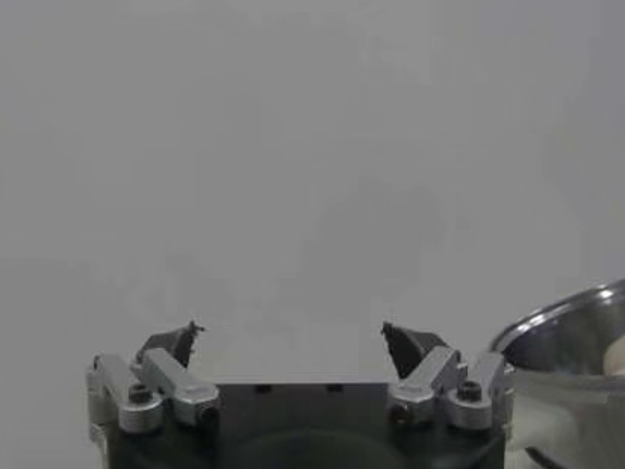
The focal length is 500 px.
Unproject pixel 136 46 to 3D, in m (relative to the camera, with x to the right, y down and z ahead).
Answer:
(-0.228, -0.244, 0.618)

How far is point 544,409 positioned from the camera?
336 mm

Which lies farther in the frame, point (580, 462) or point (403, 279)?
point (403, 279)

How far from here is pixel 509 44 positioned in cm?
70.6

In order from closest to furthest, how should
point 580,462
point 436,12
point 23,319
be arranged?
1. point 580,462
2. point 23,319
3. point 436,12

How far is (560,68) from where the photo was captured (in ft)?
2.343

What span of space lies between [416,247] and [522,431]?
1.182 feet

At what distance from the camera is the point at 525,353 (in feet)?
1.524

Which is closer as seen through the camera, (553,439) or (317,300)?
(553,439)

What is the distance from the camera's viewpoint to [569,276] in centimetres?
69.8

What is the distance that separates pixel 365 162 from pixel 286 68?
16.3cm

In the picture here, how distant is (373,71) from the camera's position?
67.5 centimetres

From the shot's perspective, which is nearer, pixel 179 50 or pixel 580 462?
pixel 580 462

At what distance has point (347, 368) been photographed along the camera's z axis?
666mm

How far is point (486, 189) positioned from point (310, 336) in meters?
0.307

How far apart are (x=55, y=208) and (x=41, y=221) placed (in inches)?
0.95

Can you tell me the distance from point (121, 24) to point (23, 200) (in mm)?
258

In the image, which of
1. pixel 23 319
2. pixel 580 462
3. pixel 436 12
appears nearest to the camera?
pixel 580 462

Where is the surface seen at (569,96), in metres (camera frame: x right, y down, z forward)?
(0.353, -0.191, 0.714)

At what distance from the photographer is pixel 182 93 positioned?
24.79 inches

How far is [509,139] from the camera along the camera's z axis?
700 mm

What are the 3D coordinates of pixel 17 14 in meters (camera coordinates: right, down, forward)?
(-0.374, -0.279, 0.587)

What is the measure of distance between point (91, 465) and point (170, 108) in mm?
476
